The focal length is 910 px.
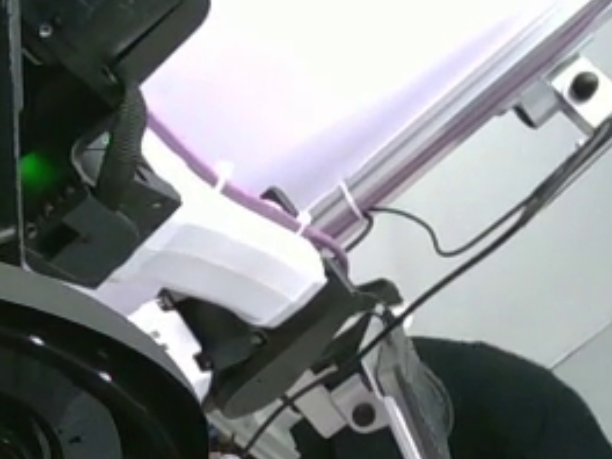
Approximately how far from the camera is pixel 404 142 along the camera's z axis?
2.648ft

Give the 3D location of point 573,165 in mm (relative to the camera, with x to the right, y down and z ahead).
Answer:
(208, -48, 733)

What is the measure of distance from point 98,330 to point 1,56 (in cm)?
10.9

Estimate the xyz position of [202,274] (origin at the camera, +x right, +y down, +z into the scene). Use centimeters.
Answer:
(-5.4, 2.4, 46.8)

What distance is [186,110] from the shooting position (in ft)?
2.42

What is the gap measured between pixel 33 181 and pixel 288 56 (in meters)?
0.44

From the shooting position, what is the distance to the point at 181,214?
1.378 ft

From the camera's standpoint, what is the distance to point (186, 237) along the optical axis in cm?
43.2

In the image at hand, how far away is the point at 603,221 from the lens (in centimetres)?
305.4

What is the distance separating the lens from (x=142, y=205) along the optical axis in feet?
1.23

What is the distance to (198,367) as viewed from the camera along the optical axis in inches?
21.95

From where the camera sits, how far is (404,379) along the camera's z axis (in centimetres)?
74.7

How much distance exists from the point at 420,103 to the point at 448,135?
0.122 feet

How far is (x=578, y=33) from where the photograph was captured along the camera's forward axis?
2.585 feet

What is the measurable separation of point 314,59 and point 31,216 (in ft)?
1.50

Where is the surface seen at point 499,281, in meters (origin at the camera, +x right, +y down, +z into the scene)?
(0.632, 0.177, 3.029)

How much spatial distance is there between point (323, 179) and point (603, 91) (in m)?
0.25
